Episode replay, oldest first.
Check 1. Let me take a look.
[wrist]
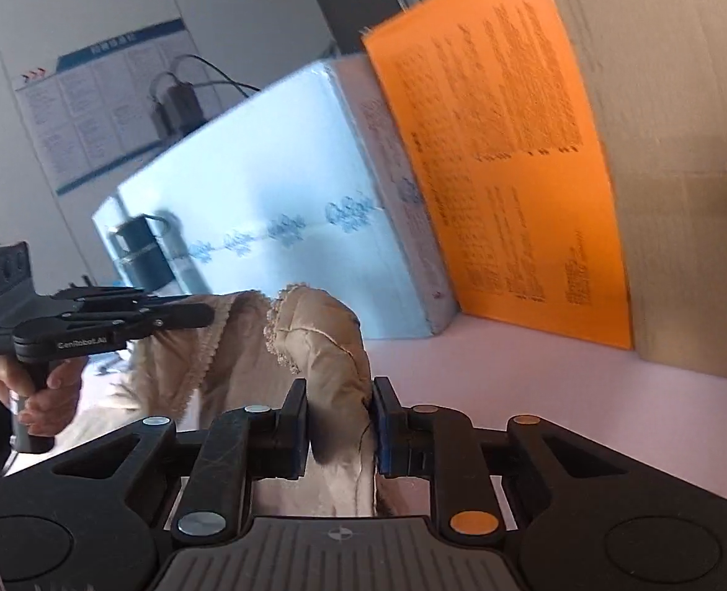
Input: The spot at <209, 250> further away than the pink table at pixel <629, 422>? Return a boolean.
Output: true
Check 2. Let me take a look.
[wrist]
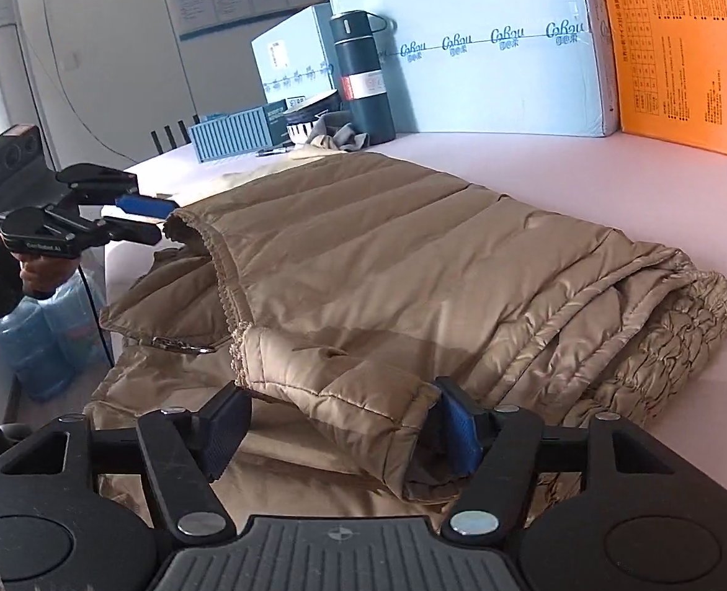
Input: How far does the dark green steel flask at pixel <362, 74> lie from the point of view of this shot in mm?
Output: 670 millimeters
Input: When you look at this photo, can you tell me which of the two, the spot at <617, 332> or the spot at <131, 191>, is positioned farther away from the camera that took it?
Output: the spot at <131, 191>
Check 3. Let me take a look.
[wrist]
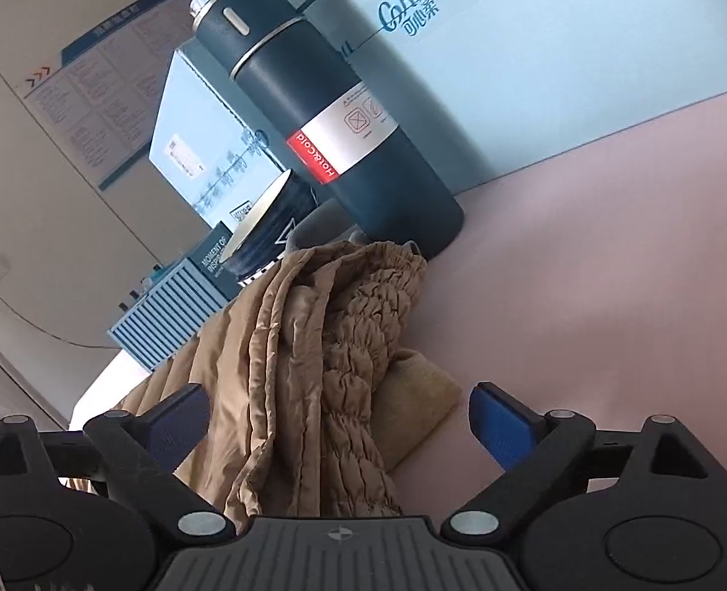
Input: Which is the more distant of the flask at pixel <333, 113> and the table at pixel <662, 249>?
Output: the flask
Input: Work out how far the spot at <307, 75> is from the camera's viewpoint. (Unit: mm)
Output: 260 millimeters
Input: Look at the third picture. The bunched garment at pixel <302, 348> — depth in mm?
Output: 150 millimeters
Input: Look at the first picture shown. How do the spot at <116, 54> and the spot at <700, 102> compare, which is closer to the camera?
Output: the spot at <700, 102>
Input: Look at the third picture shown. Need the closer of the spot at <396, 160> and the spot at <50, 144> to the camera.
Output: the spot at <396, 160>
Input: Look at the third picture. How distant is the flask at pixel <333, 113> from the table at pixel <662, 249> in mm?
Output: 199 millimeters
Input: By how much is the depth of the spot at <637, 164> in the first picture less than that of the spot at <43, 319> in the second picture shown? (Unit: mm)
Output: 1314 millimeters
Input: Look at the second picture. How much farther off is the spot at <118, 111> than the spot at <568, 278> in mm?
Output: 1942 millimeters
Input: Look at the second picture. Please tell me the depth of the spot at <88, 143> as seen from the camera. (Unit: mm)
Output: 2055 millimeters
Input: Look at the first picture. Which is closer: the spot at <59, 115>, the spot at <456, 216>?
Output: the spot at <456, 216>
